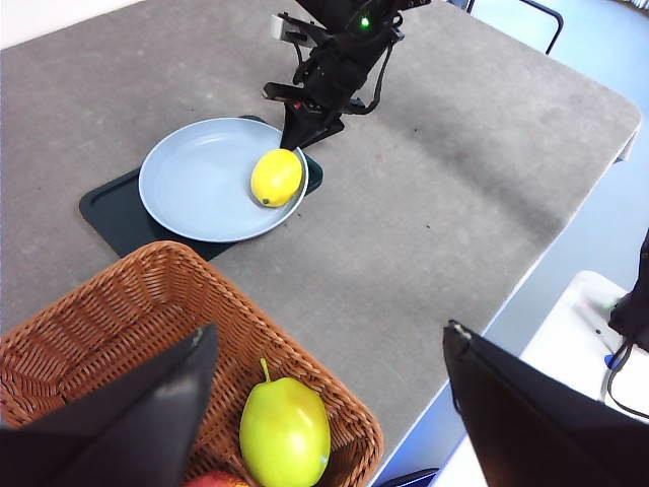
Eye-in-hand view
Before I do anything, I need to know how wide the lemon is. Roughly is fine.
Approximately 57 mm.
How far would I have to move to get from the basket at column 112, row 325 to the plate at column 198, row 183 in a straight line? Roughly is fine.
Approximately 216 mm.
